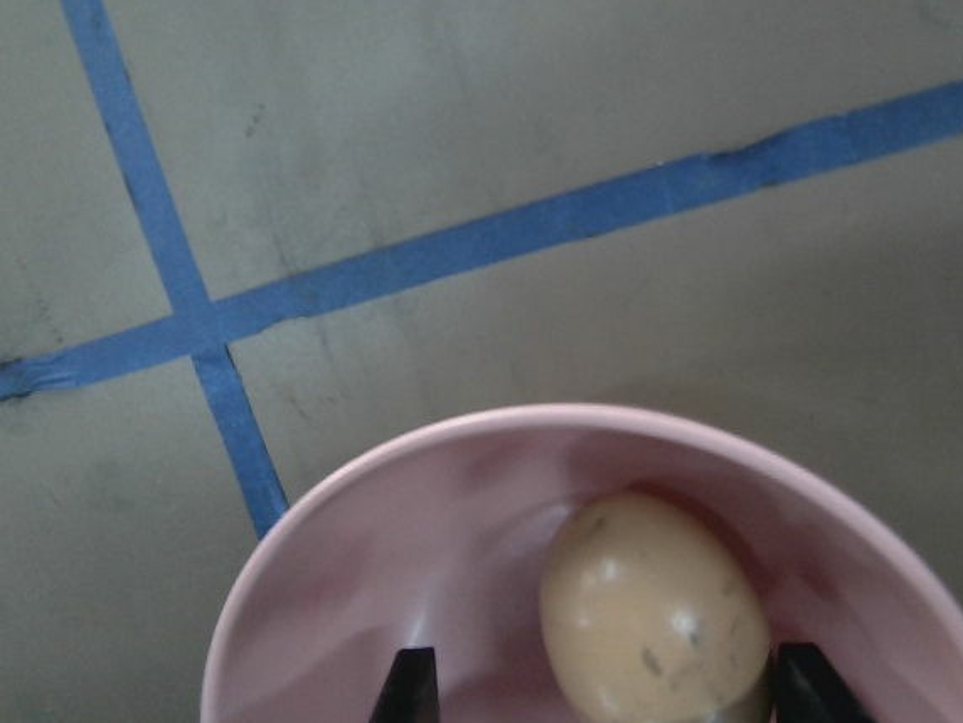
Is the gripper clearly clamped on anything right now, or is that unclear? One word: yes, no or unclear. Unclear
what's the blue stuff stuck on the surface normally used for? It looks like painter's tape, which is normally used for masking off edges when painting or marking out areas.
fingertips—the egg at x=659, y=636 distance, in inches? 1.2
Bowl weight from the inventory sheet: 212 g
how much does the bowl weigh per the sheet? 212 g
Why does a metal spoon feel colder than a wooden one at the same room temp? Metal conducts heat away from your hand faster than wood does.
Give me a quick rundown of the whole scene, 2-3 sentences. A pink bowl with a tan, egg-shaped object in it sits on a dull grayish surface. Two strips of blue tape cross on the surface to the left of the image. Two dark gripper tips show at the bottom edge, over the bowl.
